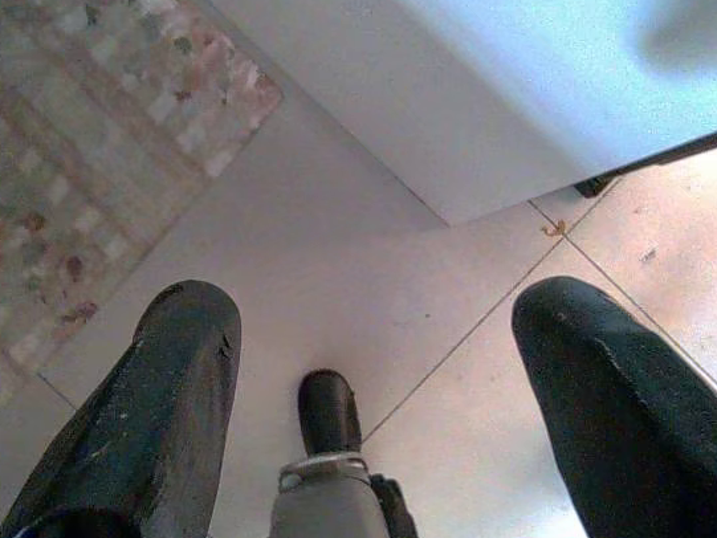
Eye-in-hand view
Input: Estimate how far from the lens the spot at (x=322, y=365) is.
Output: 0.650 m
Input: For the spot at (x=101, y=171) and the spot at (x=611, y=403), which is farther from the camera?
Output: the spot at (x=101, y=171)
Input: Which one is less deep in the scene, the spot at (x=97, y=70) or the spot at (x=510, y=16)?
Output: the spot at (x=510, y=16)
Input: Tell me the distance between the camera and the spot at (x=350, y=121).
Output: 0.573 m
